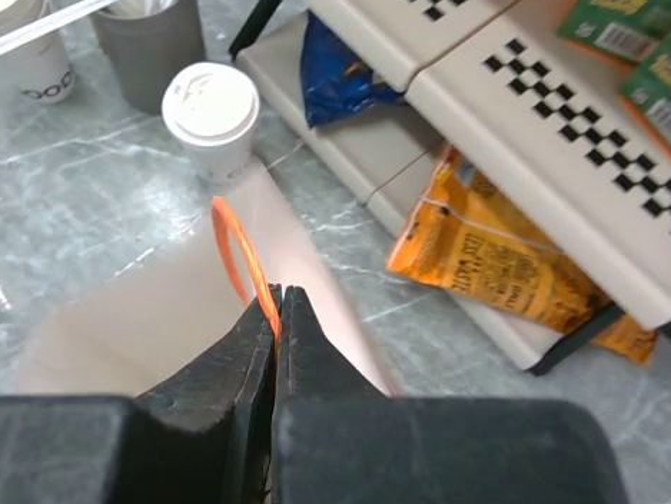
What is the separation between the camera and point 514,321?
556mm

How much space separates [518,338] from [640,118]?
235mm

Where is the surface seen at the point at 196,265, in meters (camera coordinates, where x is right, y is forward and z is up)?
(-0.144, 0.576, -0.014)

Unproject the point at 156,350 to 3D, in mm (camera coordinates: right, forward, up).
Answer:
(-175, 545, -96)

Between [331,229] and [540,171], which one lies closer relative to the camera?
[540,171]

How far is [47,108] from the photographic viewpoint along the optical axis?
619mm

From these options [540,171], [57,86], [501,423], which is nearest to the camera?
[501,423]

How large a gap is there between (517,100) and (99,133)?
1.472 ft

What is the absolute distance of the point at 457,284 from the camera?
21.00 inches

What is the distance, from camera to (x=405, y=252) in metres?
0.54

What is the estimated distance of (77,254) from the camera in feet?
1.86

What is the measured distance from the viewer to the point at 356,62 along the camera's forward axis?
22.77 inches

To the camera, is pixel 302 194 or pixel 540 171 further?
pixel 302 194

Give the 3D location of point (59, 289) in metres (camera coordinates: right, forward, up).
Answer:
(-0.279, 0.554, -0.038)

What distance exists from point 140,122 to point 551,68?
0.43 meters

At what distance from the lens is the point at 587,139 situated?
39.7 cm

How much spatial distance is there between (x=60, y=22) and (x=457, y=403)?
0.54 m

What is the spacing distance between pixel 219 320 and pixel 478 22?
0.36 metres

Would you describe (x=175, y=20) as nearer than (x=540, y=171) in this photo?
No

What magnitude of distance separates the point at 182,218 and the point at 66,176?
0.14 metres

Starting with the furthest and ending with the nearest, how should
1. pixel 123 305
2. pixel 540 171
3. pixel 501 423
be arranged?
pixel 123 305, pixel 540 171, pixel 501 423

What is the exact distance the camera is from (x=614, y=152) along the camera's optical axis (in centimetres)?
39.7

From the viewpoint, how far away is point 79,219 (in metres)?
0.58
